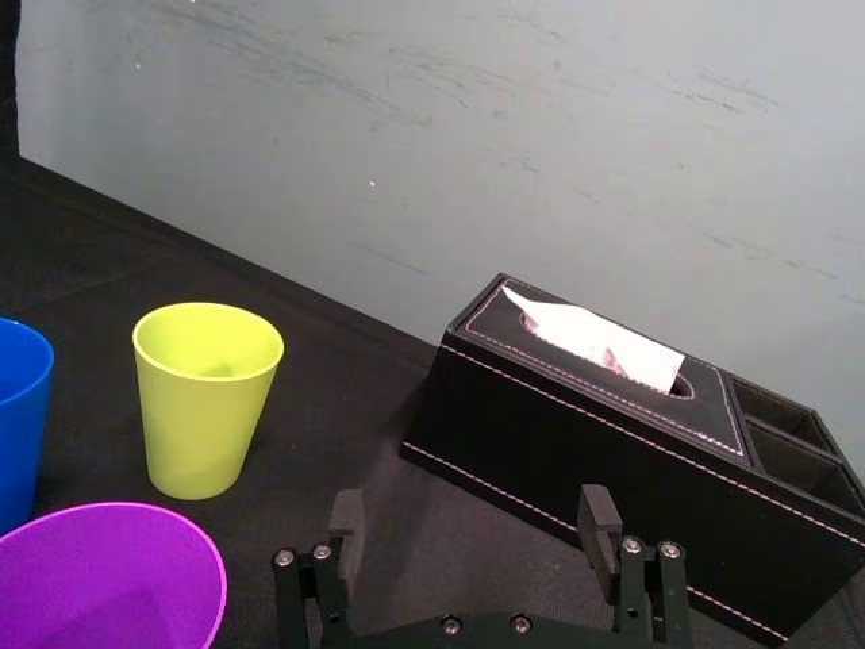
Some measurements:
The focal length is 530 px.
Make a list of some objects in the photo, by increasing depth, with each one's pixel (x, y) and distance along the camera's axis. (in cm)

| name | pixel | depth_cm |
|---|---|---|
| purple cup | [95, 575] | 16.3 |
| blue cup | [26, 357] | 21.0 |
| black tissue box | [767, 511] | 26.4 |
| yellow cup | [206, 371] | 27.7 |
| white tissue | [576, 330] | 33.3 |

